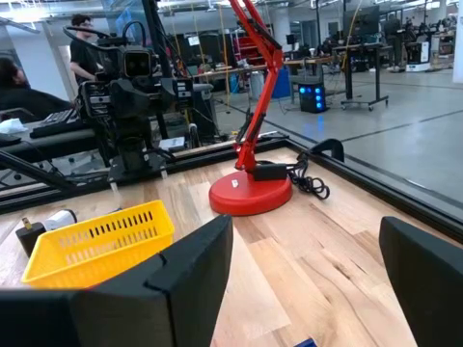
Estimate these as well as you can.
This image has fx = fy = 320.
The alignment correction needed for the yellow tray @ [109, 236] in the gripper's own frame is 244 millimetres left and 175 millimetres down.
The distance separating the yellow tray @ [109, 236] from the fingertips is 410 millimetres.
